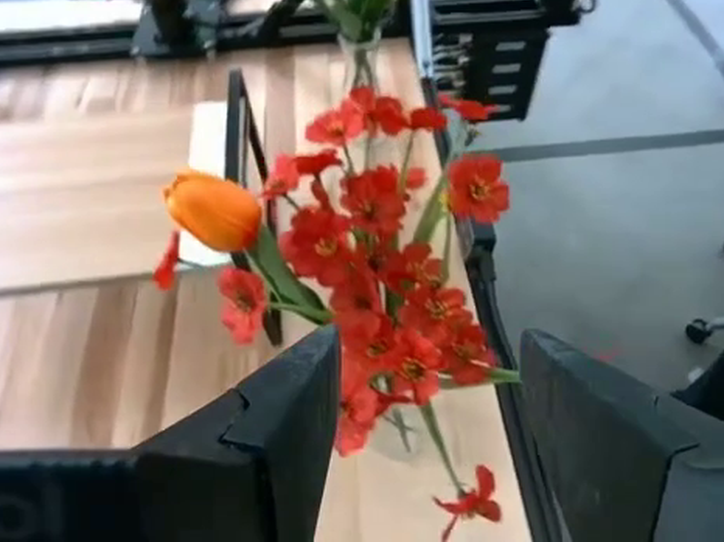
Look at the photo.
Operator: What width must the gripper clear to close on the orange tulip at pixel (213, 208)?
A. 5.4 cm B. 2.8 cm C. 10.1 cm D. 1.5 cm
Robot: B
Operator: Please, the length of the orange tulip at pixel (213, 208)?
A. 4.2 cm B. 8.1 cm C. 15.6 cm D. 2.2 cm
Robot: A
Operator: How far does the orange tulip at pixel (213, 208) lie from the point of view of this shot?
A. 10.3 cm B. 32.0 cm C. 15.1 cm D. 21.9 cm
Robot: D
